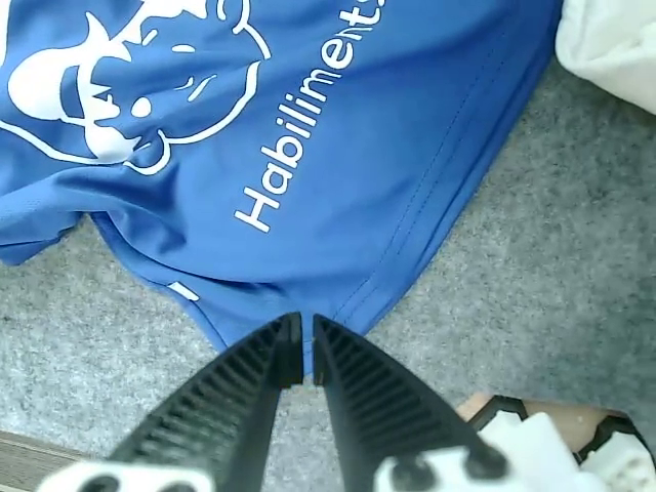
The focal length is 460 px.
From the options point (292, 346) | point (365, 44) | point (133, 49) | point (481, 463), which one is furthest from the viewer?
point (133, 49)

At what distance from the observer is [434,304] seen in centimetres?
23.0

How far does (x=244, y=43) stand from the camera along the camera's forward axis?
215 millimetres

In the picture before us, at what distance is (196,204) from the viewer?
0.238 m

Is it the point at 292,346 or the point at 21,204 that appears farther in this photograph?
the point at 21,204

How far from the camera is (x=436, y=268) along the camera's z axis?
0.226m

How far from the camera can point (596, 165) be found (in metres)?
0.206

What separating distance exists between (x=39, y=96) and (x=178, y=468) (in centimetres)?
20.3

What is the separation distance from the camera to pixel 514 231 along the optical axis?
0.217 metres

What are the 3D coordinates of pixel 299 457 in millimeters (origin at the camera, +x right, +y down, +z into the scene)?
(-15, 119, 262)

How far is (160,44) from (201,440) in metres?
0.196

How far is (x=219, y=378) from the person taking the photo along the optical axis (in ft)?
0.334

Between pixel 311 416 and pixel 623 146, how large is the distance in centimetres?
20.3

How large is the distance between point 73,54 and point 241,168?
3.53 inches

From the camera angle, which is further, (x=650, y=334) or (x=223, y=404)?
(x=650, y=334)

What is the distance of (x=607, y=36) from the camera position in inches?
7.57

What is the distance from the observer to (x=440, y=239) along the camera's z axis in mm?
220

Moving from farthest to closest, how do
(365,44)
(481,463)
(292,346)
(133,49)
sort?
(133,49), (365,44), (292,346), (481,463)

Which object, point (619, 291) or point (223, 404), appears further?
point (619, 291)

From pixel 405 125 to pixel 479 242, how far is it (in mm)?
65

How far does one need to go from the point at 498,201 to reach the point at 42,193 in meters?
0.210

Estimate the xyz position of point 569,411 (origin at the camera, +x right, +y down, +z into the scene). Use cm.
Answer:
(12.3, 8.3, 23.5)

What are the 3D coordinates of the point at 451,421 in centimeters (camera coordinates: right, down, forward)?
(2.4, 3.3, 8.8)
